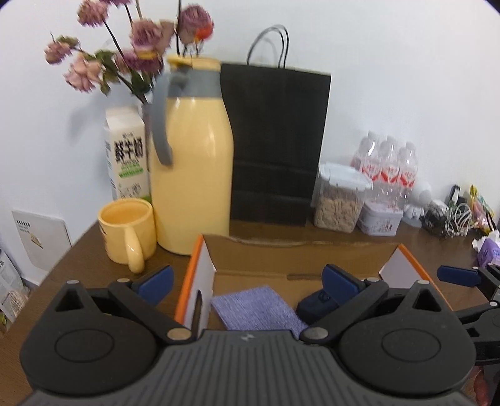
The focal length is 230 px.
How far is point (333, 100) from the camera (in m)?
0.499
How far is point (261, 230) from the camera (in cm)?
48.9
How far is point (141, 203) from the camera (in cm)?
37.8
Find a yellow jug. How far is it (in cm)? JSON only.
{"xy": [192, 178], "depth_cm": 32.9}
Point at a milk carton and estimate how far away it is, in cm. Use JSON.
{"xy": [127, 153], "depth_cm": 39.6}
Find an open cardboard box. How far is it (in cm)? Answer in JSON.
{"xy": [200, 265], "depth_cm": 28.2}
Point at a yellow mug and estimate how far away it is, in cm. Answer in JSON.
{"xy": [127, 230], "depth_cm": 30.5}
